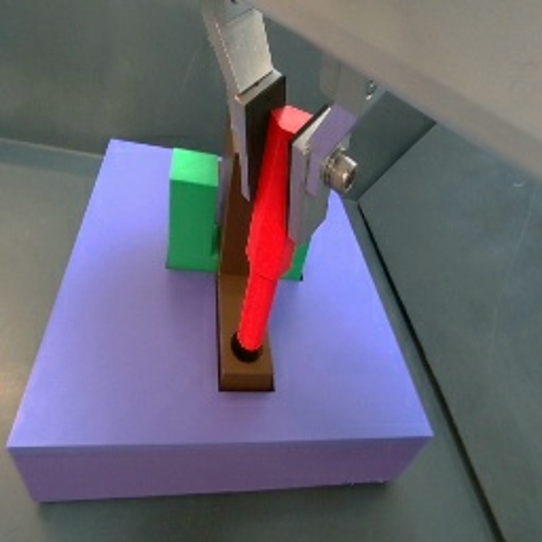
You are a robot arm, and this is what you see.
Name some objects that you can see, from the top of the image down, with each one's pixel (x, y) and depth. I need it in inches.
green block: [193, 174], 8.2 in
brown block with hole: [238, 210], 8.0 in
green block: [295, 272], 10.0 in
brown block with hole: [233, 375], 7.4 in
purple box: [123, 396], 6.9 in

